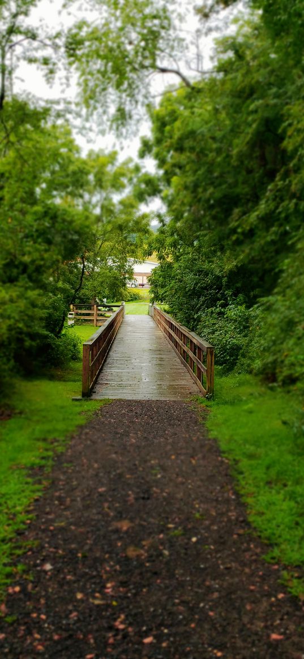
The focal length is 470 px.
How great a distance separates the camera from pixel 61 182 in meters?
5.62

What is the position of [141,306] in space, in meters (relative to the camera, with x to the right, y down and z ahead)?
(-1.06, -2.42, 49.31)

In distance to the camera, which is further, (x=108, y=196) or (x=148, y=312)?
(x=148, y=312)

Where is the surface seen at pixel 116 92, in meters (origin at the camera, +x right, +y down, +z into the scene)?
(-0.48, -3.21, 6.39)

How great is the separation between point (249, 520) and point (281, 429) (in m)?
2.15

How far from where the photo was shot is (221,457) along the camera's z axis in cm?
540

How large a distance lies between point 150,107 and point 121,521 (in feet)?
17.2

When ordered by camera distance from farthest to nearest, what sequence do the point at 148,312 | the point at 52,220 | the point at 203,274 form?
the point at 148,312 → the point at 203,274 → the point at 52,220

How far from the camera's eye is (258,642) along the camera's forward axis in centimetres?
271

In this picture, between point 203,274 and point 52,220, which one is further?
point 203,274

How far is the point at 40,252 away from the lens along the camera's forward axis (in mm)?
5453

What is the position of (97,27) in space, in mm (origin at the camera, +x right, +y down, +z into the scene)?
(-719, -3999, 6250)

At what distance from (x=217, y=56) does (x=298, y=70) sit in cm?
143

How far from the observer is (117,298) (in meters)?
28.1

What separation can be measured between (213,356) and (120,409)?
1.78 meters

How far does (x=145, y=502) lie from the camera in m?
4.29

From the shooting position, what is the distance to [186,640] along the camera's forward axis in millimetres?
2717

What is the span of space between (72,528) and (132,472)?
3.85 feet

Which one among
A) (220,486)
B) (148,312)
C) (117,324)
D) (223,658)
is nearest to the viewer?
(223,658)

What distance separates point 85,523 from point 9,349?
8.05 feet

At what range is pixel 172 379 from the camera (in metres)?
9.61

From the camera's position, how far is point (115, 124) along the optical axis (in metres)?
6.42

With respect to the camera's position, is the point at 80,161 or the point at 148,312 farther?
the point at 148,312
